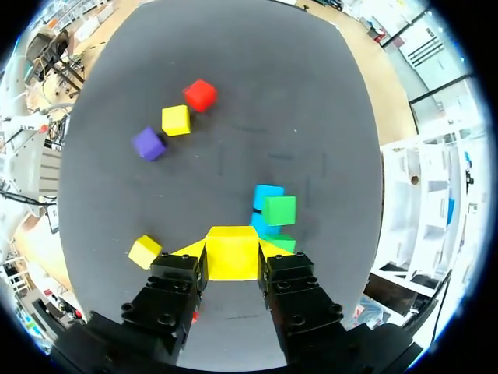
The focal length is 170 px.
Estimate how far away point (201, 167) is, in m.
0.213
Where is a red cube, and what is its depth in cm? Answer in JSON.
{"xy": [199, 95], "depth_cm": 19.0}
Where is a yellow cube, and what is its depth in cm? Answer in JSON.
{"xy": [175, 117], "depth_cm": 18.3}
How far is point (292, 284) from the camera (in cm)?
6.1
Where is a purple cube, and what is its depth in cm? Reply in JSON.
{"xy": [148, 144], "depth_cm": 17.7}
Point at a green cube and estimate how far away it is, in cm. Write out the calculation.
Location: (278, 208)
Opposite edges: (279, 196), (279, 225)
Size in pixels = 225 - 196 = 29 px
True size ~ 3.0 cm
Depth = focal length * true size / size in pixels = 170 * 3.0 / 29 = 17.6 cm
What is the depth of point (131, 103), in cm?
20.4
